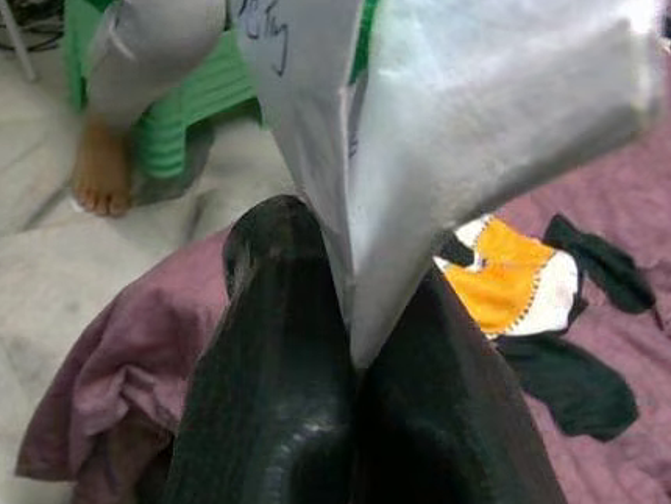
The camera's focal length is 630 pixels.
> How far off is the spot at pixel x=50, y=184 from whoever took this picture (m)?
1.060 m
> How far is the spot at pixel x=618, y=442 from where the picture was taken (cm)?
42.5 cm
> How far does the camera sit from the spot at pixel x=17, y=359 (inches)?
33.6 in
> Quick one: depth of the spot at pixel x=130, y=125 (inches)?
39.7 in
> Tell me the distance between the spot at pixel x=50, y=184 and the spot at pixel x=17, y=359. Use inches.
13.4 in
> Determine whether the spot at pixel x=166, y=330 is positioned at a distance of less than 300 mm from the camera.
no
